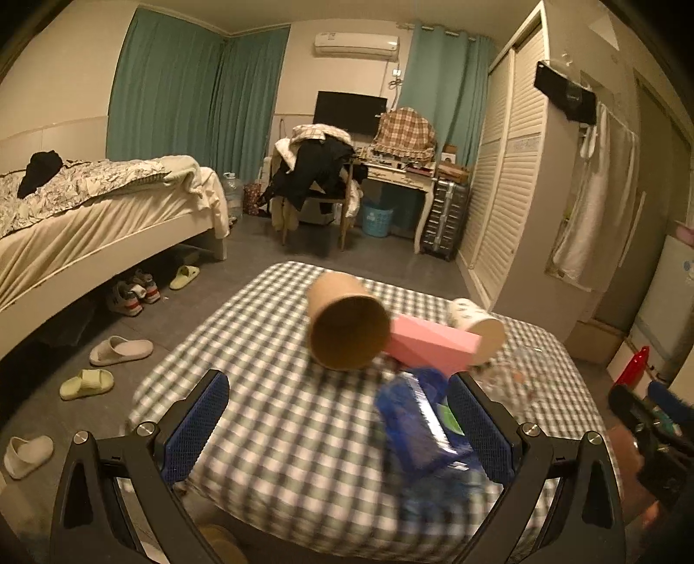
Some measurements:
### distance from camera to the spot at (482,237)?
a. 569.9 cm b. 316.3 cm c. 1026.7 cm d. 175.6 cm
d. 175.6 cm

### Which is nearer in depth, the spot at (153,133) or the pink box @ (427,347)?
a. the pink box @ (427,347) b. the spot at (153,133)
a. the pink box @ (427,347)

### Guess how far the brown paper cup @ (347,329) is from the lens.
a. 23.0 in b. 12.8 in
b. 12.8 in

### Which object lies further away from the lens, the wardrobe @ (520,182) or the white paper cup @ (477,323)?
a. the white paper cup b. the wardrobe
b. the wardrobe

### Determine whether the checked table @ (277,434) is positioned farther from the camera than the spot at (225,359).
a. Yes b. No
b. No

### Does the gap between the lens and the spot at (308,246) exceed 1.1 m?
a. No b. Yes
b. Yes

